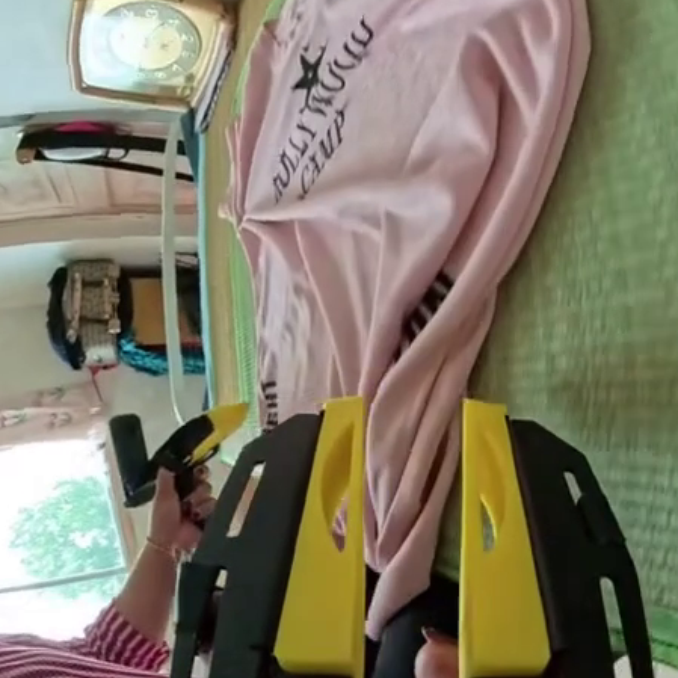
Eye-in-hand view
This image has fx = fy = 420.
In this photo, of the spot at (76, 340) and the spot at (358, 139), the more distant one is the spot at (76, 340).
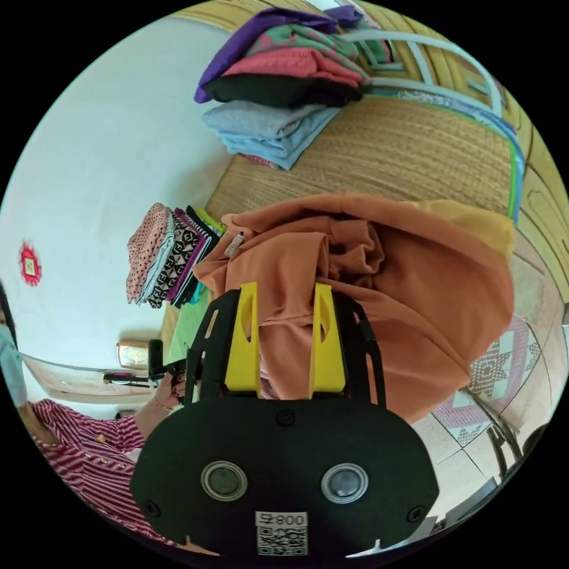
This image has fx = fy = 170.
In this photo, of the spot at (144, 338) and the spot at (368, 160), the more distant one is the spot at (144, 338).
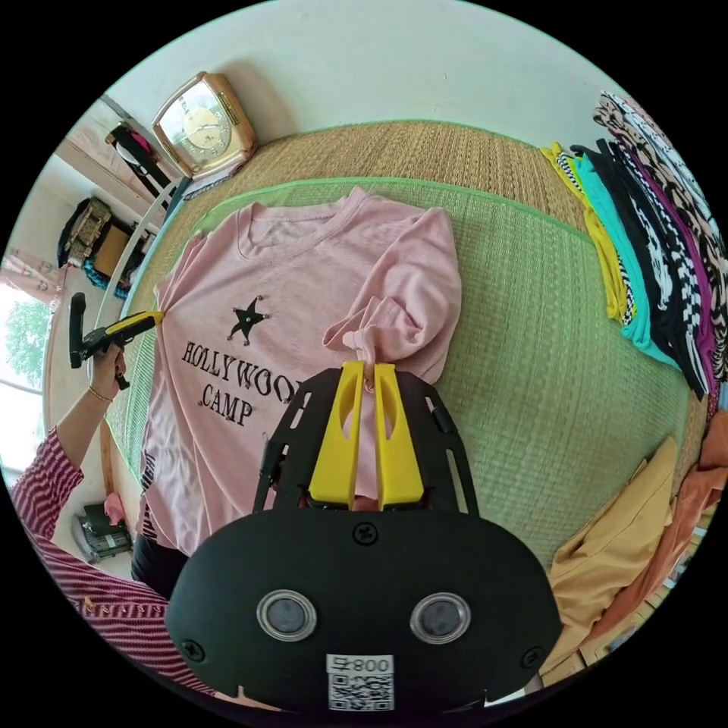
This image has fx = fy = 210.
In this photo, of the spot at (290, 284) and the spot at (509, 369), the more distant one is the spot at (290, 284).
